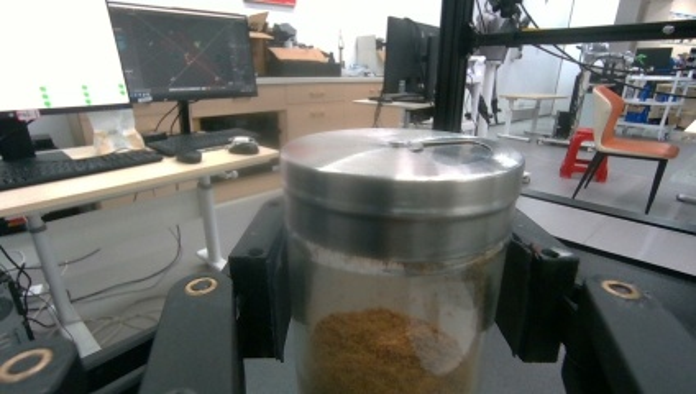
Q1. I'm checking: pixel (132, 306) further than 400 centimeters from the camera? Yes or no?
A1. No.

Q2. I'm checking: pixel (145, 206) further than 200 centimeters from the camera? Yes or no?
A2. No.

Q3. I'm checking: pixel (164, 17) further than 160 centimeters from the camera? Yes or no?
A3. No.

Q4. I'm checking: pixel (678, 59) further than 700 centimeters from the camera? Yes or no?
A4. No.

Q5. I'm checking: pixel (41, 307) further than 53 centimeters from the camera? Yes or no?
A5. Yes.

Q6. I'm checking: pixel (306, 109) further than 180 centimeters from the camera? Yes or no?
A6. Yes.

